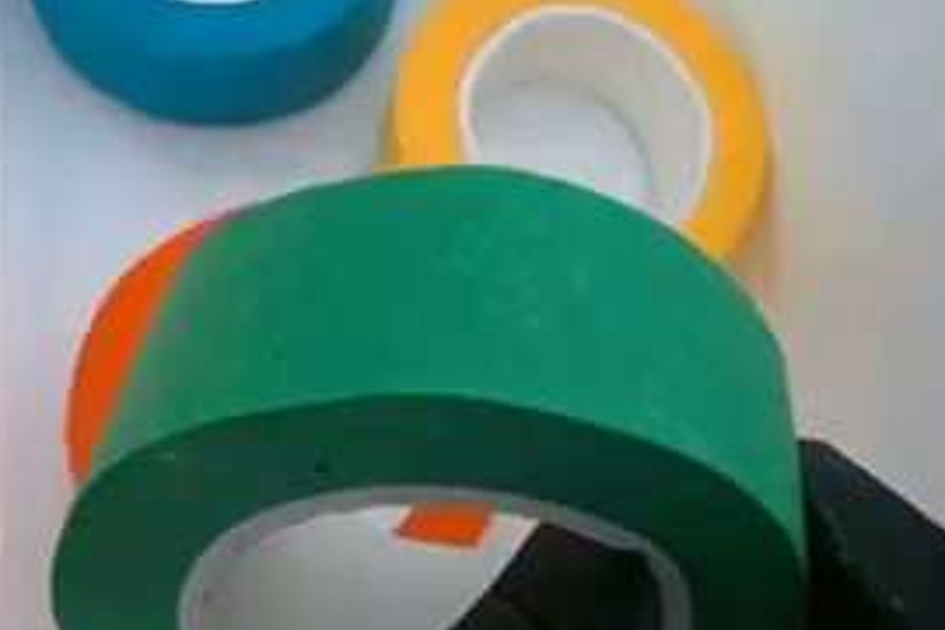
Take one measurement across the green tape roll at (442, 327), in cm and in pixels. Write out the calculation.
Actual size ≈ 5.1 cm
Edges: (114, 416), (800, 514)
Size in pixels = √((800 - 114)² + (514 - 416)²) = 693 px
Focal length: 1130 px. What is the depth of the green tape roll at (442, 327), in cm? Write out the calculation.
Distance from the camera = focal length · actual size / size in pixels = 1130 · 5.1 / 693 = 8.3 cm
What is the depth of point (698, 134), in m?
0.189
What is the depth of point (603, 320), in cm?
8.2
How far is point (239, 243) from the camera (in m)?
0.091
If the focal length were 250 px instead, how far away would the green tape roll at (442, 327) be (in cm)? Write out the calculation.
Distance from the camera = focal length · actual size / size in pixels = 250 · 5.1 / 693 = 1.8 cm
